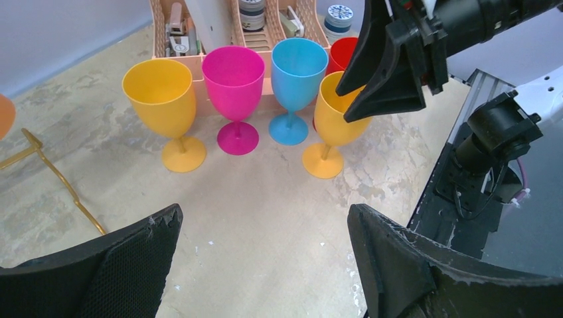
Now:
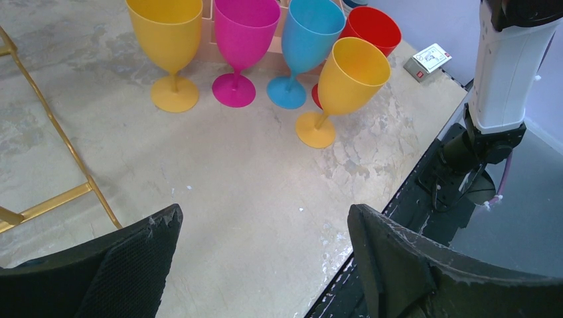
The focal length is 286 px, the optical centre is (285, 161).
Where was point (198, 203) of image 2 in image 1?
[221, 256]
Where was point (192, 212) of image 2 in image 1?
[217, 266]
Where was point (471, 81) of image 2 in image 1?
[473, 73]
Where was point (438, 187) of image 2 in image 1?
[458, 193]
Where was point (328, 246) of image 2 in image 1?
[356, 277]
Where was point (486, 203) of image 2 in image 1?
[514, 200]
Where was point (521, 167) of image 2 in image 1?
[545, 153]
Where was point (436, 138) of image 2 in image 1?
[447, 142]
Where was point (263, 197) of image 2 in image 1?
[283, 239]
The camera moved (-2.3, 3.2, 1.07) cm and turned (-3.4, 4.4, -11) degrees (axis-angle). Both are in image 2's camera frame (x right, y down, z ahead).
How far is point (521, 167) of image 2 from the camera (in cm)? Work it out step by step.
Match in image 1: (545, 153)
Lens distortion: small
With the camera's turn undone = (545, 153) rotated by (3.4, -4.4, 11) degrees = (506, 182)
Disparity in x = 506 − 521 = -15 px
Pixels from centre = 506 − 285 = 221 px
Depth = (focal length × move right − pixels from centre × move ahead) ÷ disparity = (286 × (-2.3) − 221 × 1.07) ÷ (-15) = (-657.8 − 236.47) ÷ (-15) = -894.27 ÷ (-15) = 59.6 cm
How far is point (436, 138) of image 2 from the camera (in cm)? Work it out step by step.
Match in image 1: (447, 142)
Lens distortion: small
With the camera's turn undone = (447, 142) rotated by (3.4, -4.4, 11) degrees = (422, 154)
Disparity in y = 154 − 138 = 16 px
Pixels from centre = 154 − 161 = -7 px
Depth = (focal length × move down − pixels from centre × move ahead) ÷ disparity = (286 × 3.2 − (-7) × 1.07) ÷ 16 = (915.2 − (-7.49)) ÷ 16 = 922.69 ÷ 16 = 57.7 cm
